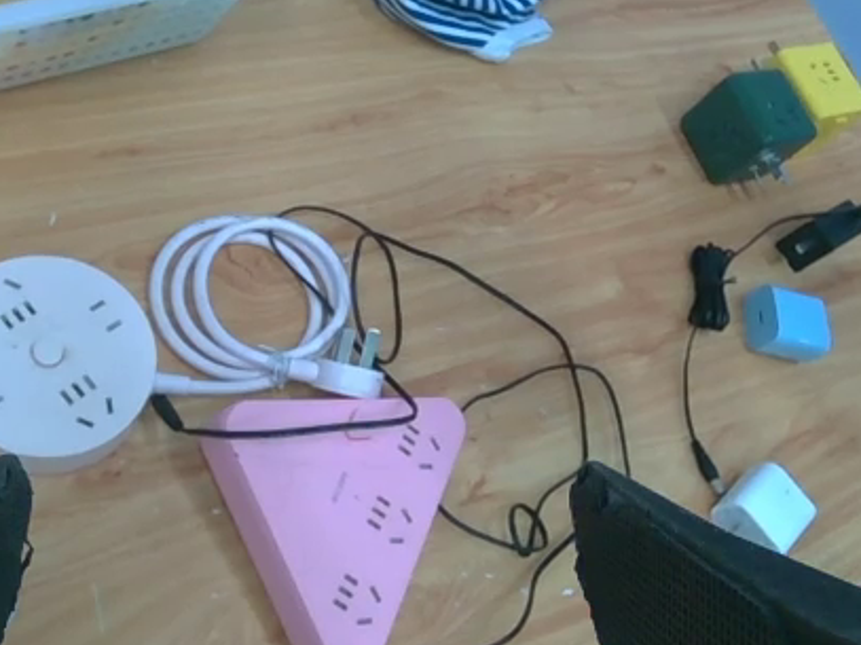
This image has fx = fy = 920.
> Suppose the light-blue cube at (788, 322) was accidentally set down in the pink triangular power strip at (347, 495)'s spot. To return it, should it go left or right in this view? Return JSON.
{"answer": "right"}
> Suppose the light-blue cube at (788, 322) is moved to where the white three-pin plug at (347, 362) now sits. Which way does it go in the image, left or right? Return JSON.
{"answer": "left"}
